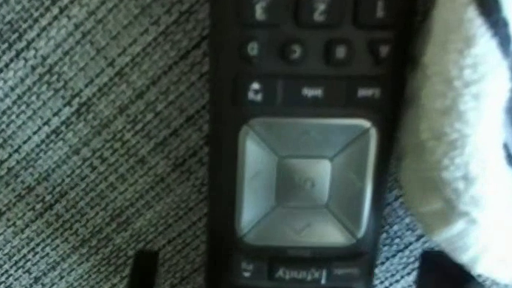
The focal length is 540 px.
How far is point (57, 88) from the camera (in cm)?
15.6
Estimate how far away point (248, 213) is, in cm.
13.9
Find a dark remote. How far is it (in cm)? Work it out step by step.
Location: (313, 7)
Edge pixels: (209, 162), (385, 166)
Size in pixels = √((385 − 209)² + (166 − 162)²) = 176 px
Actual size ≈ 4.3 cm
Distance from the camera = focal length × actual size / size in pixels = 540 × 4.3 / 176 = 13.2 cm
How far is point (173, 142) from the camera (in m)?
0.16
